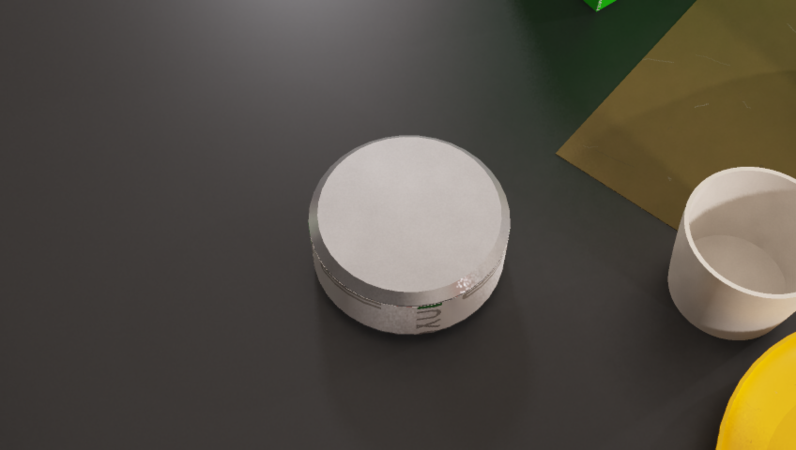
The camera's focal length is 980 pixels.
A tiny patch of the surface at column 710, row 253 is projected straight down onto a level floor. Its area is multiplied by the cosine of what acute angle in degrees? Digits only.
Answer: 0
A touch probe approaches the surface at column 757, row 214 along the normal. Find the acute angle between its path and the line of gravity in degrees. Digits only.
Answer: 84
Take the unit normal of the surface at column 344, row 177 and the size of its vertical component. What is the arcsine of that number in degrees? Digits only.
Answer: 90
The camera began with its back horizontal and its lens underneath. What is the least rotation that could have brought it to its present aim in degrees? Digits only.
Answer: 32
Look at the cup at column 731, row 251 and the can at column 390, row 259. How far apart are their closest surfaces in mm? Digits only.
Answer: 69
